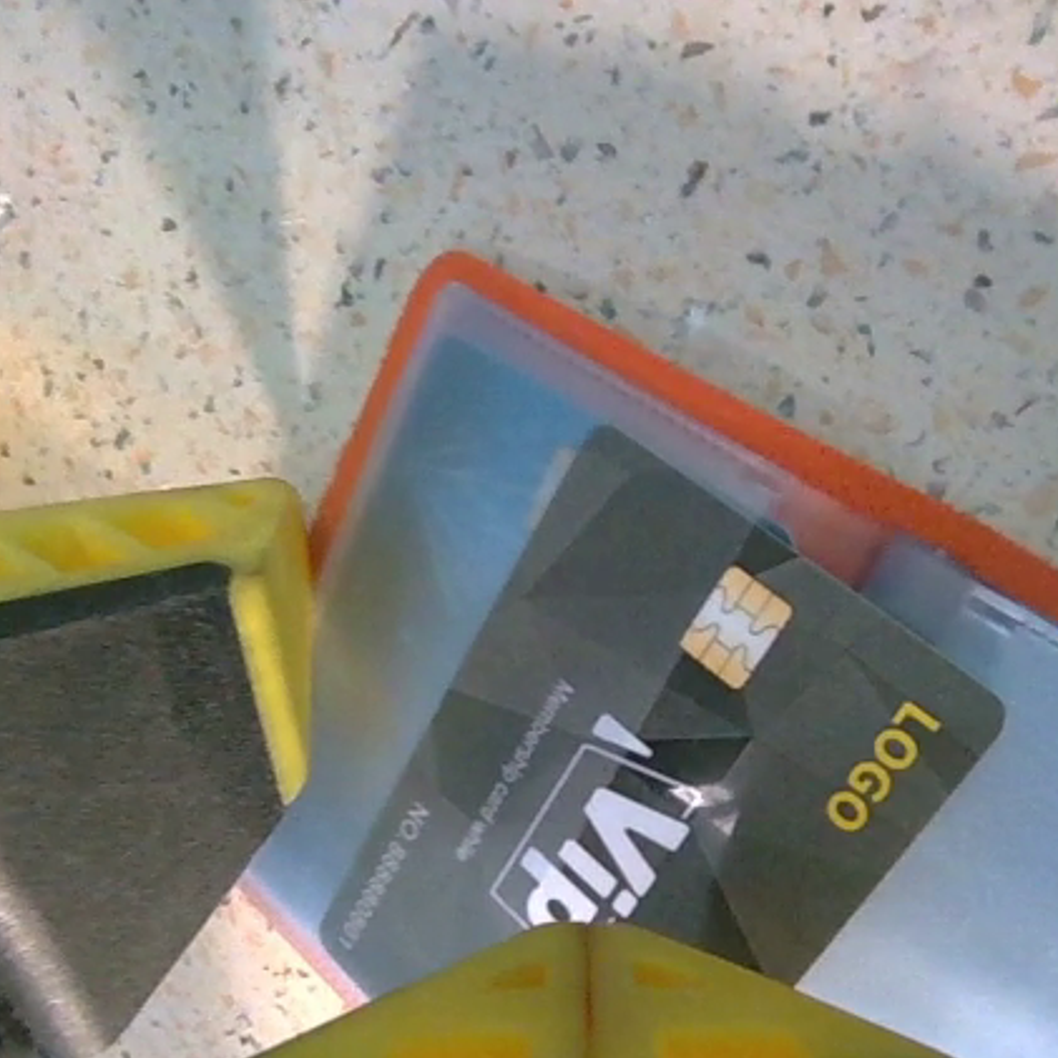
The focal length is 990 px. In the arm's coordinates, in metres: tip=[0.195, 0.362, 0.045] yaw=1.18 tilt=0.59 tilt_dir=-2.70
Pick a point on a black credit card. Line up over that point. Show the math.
Black credit card: at (775, 727)
Spot straight below the gripper: (675, 899)
Gap right in the image ≈ 0.012 m
Gap up in the image ≈ 0.021 m
Image right, in the arm's axes = (cos(yaw), sin(yaw)) = (cos(1.18), sin(1.18)) = (0.381, 0.925)
Image up, in the arm's axes = (-sin(yaw), cos(yaw)) = (-0.925, 0.381)
Move = gap right × image right + gap up × image up = 0.012 × (0.381, 0.925) + 0.021 × (-0.925, 0.381) = (-0.015, 0.019) m
Goal = tip + move = (0.195, 0.362) + (-0.015, 0.019) = (0.180, 0.381) m
Length of the move = √((-0.015)² + 0.019²) = 0.024 m
Already lined up (within 0.02 m)? 0.024 ≥ 0.02, so no
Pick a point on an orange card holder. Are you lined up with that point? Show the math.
Orange card holder: at (601, 353)
Spot straight below the gripper: (675, 899)
Gap right in the image ≈ -0.012 m
Gap up in the image ≈ 0.064 m
Image right, in the arm's axes = (cos(yaw), sin(yaw)) = (cos(1.18), sin(1.18)) = (0.381, 0.925)
Image up, in the arm's axes = (-sin(yaw), cos(yaw)) = (-0.925, 0.381)
Move = gap right × image right + gap up × image up = -0.012 × (0.381, 0.925) + 0.064 × (-0.925, 0.381) = (-0.064, 0.013) m
Goal = tip + move = (0.195, 0.362) + (-0.064, 0.013) = (0.131, 0.375) m
Length of the move = √((-0.064)² + 0.013²) = 0.065 m
Lined up (within 0.02 m)? 0.065 ≥ 0.02, so no
